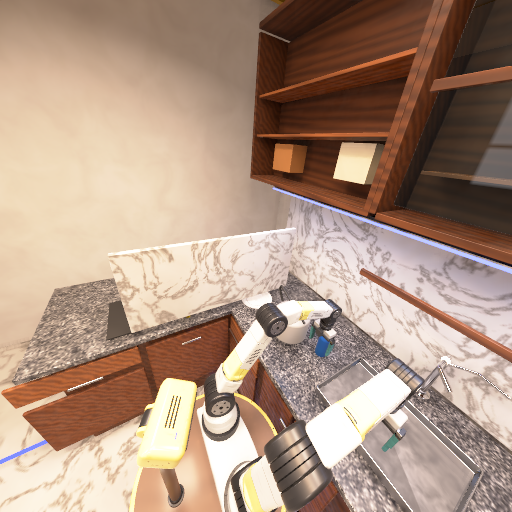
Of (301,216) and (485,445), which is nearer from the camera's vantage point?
(485,445)

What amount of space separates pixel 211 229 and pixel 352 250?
5.920ft

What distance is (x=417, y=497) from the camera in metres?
0.747

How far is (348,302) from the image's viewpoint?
1470 millimetres

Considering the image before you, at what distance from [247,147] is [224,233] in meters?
1.104

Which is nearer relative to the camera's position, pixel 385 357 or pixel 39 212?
pixel 385 357

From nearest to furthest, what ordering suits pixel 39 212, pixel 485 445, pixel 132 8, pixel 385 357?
pixel 485 445 < pixel 385 357 < pixel 132 8 < pixel 39 212

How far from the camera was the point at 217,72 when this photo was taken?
75.77 inches

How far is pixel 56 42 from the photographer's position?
1.406 metres

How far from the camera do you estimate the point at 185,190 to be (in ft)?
7.412

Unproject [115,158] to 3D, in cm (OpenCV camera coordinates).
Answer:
(-129.5, -89.9, 183.9)

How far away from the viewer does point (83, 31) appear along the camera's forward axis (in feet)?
4.726

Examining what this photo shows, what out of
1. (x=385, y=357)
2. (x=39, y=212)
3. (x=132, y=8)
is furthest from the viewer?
(x=39, y=212)

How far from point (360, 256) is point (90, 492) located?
91.15 inches

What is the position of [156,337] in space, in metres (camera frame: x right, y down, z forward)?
(-0.654, 0.536, 1.312)

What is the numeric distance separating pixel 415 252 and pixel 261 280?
99.0 cm

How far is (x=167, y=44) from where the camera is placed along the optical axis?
1.676 metres

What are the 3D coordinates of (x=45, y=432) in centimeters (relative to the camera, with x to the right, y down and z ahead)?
(-132.6, 111.2, 125.7)

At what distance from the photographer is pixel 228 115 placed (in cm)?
213.5

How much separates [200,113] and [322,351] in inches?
93.22

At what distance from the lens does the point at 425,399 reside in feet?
3.442

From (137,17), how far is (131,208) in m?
1.495

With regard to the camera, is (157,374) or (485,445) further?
(157,374)
